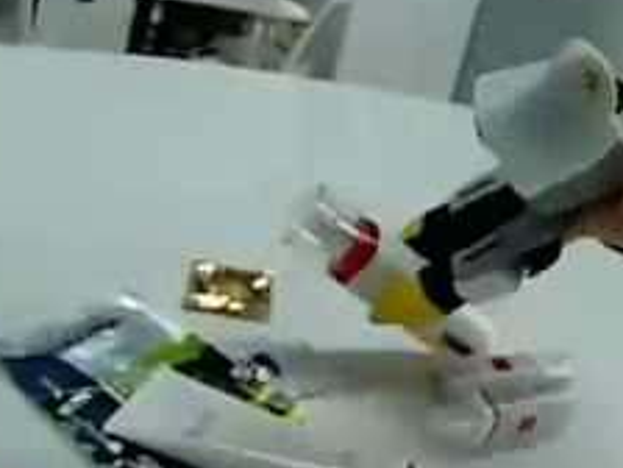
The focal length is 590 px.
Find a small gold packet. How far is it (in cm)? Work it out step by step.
Location: (232, 291)
Opposite edges: (187, 284), (269, 298)
Apparent size = sqrt((269 - 187)^2 + (298 - 284)^2) = 83 px
True size ≈ 6.4 cm
Distance from the camera = focal length * true size / apparent size = 590 * 6.4 / 83 = 45.5 cm
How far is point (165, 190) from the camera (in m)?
0.58
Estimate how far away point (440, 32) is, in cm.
306.2
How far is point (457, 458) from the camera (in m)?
0.34
